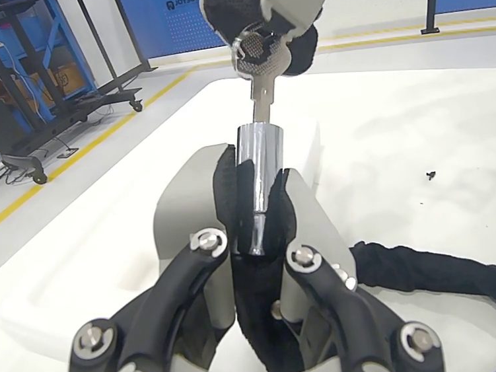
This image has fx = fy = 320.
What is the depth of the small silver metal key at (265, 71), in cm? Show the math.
True size ≈ 2.0 cm
Opposite edges: (246, 79), (290, 62)
Size in the image = √((290 - 246)² + (79 - 62)²) = 47 px
Distance = focal length × true size / size in the image = 320 × 2.0 / 47 = 13.6 cm
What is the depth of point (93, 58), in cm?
300.0
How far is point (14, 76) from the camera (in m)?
2.095
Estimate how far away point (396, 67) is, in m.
2.137
